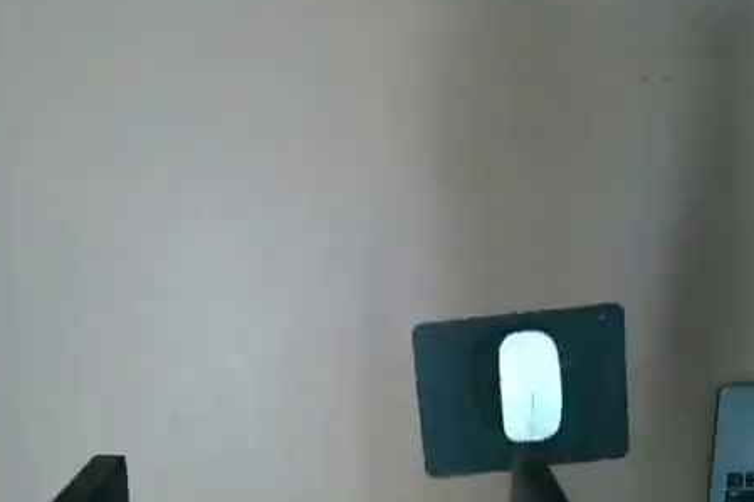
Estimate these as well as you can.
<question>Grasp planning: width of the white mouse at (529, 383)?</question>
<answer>5.9 cm wide.</answer>
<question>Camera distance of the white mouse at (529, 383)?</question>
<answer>I'd say 62.3 cm.</answer>
